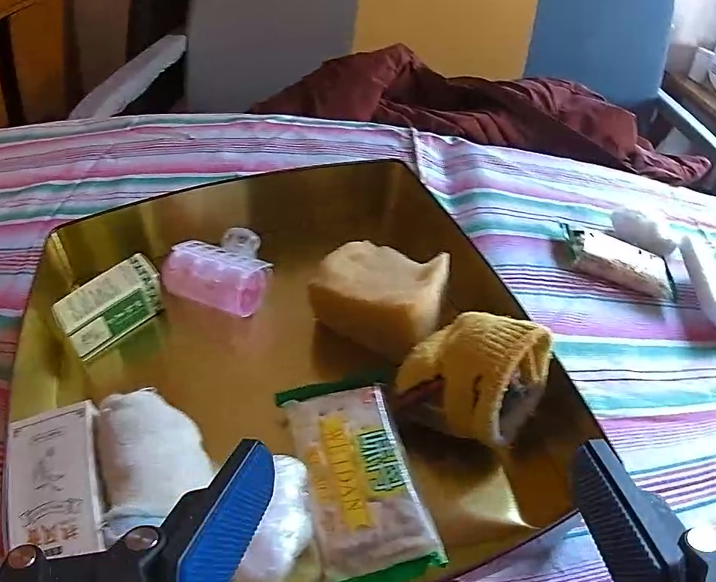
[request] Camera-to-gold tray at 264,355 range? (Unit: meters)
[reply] 0.274 meters.
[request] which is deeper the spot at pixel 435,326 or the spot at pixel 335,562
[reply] The spot at pixel 435,326.
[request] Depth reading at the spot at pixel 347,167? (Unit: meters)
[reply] 0.333 meters.
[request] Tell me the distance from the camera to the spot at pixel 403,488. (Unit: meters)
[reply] 0.187 meters.
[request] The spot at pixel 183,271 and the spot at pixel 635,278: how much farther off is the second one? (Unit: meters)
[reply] 0.054 meters.
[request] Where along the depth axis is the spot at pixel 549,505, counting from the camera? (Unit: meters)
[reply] 0.210 meters.
